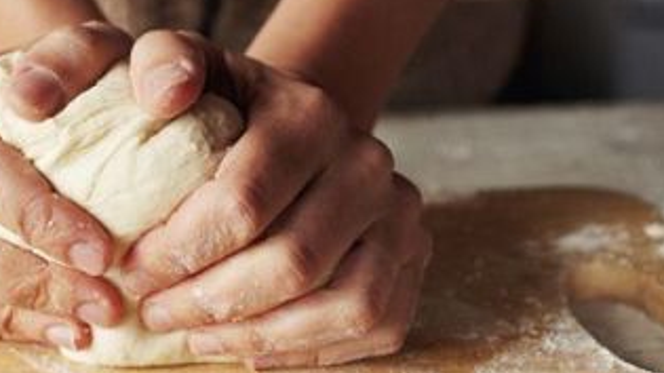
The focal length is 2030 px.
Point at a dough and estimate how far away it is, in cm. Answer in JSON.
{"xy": [114, 180], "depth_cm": 87.7}
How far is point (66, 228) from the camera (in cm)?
86.0
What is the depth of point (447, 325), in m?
0.908
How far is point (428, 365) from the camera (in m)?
0.875
